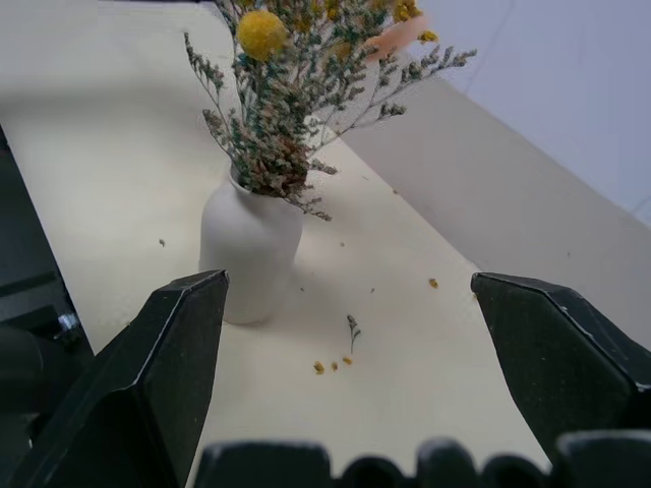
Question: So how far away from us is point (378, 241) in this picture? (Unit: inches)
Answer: 19.2 inches

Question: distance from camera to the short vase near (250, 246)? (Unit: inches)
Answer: 11.0 inches

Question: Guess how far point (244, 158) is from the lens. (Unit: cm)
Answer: 24.8 centimeters

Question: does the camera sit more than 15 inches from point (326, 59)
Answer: no

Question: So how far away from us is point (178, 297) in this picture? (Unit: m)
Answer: 0.075 meters

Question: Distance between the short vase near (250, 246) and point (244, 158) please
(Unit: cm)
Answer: 6.4 centimeters

